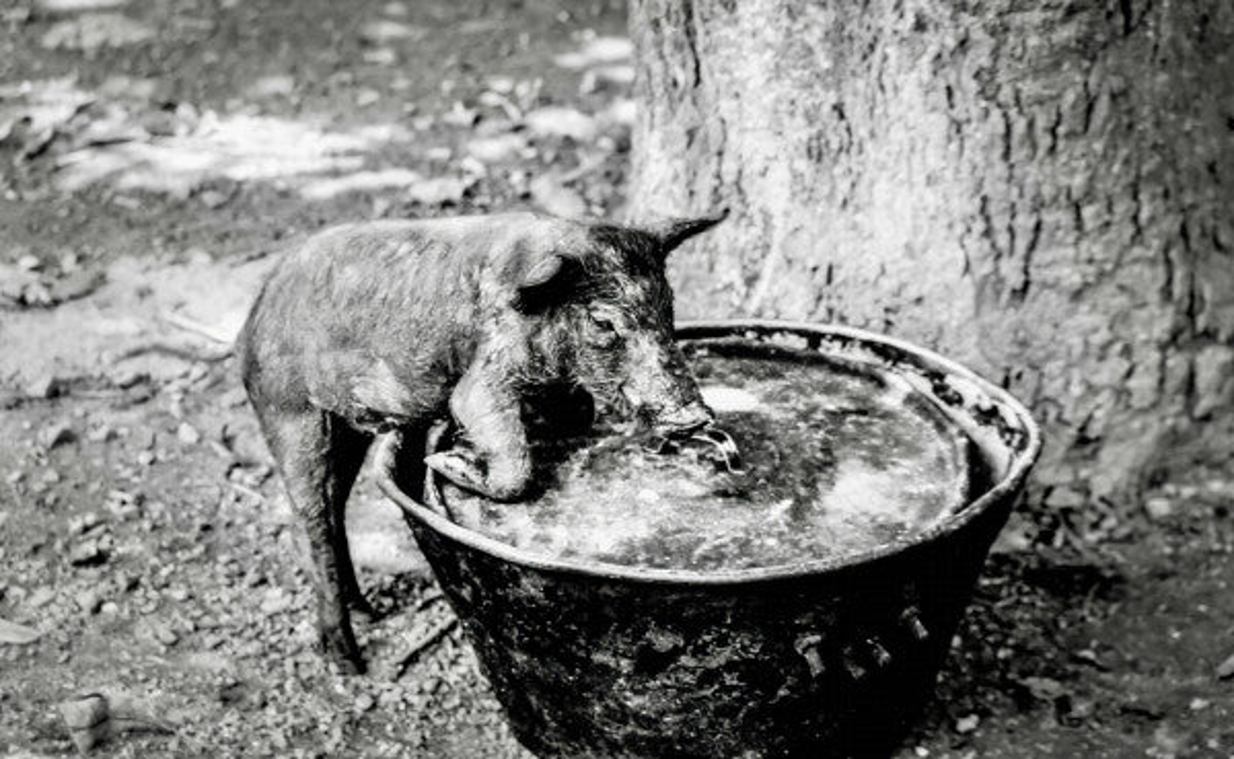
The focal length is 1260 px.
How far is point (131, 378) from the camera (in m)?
4.303
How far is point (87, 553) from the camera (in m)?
3.572
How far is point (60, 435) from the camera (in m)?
3.996
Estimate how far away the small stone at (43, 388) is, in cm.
418.8
